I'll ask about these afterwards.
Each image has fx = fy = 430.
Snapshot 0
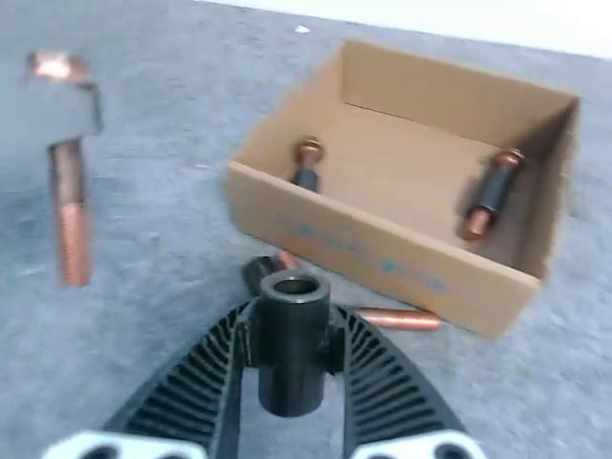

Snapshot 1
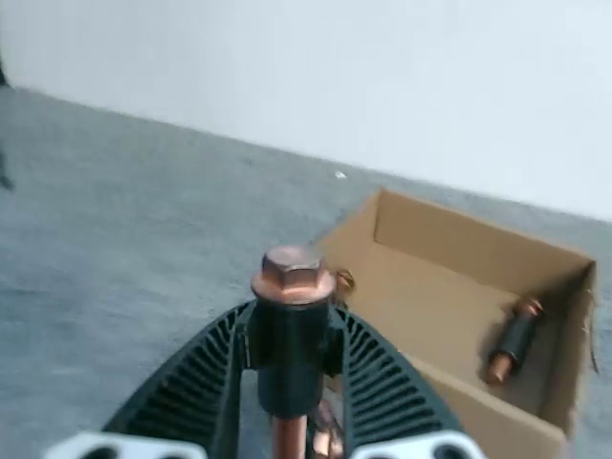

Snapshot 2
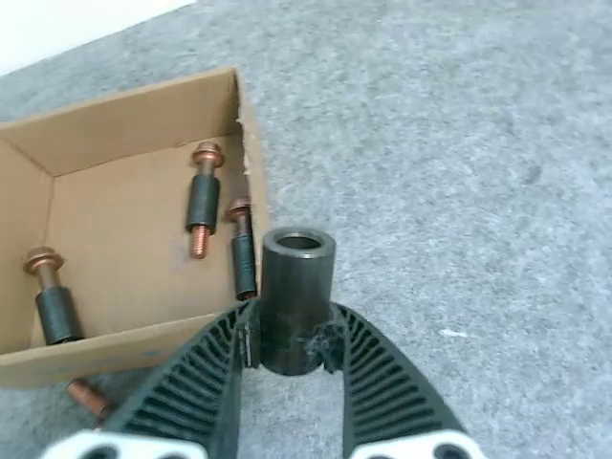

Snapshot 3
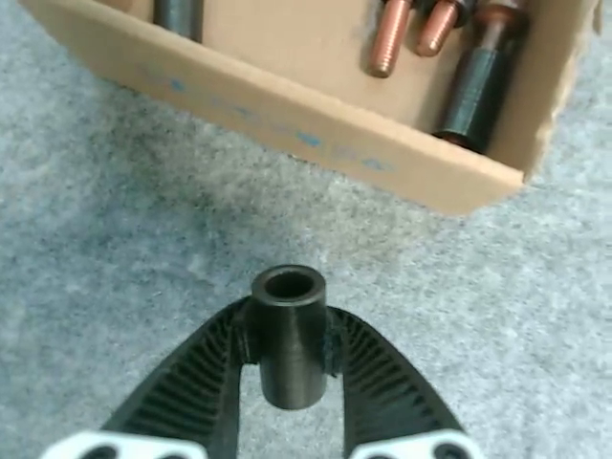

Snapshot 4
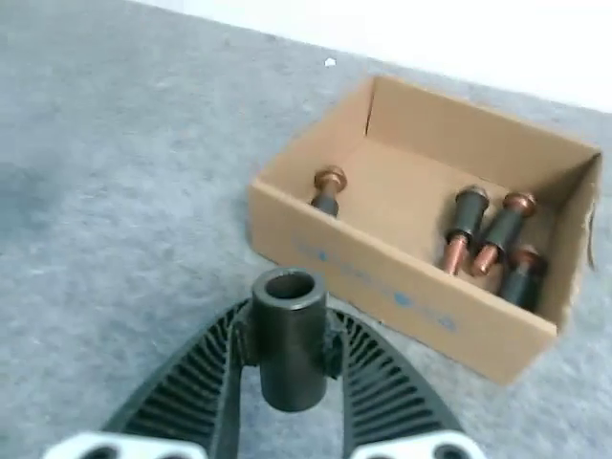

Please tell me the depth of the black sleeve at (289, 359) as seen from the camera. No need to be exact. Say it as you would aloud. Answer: One hundred thirteen millimetres
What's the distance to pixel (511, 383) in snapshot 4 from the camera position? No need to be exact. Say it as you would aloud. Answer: Two hundred eight millimetres
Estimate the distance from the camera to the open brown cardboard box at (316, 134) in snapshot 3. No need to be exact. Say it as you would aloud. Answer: One hundred thirty-two millimetres
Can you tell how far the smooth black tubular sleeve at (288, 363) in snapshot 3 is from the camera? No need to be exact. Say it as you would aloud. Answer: One hundred fourteen millimetres
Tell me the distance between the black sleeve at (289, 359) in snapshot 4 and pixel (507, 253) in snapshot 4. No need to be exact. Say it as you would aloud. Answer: One hundred seventy-nine millimetres
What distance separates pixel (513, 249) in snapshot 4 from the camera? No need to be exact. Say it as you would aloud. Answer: Two hundred fifty-four millimetres
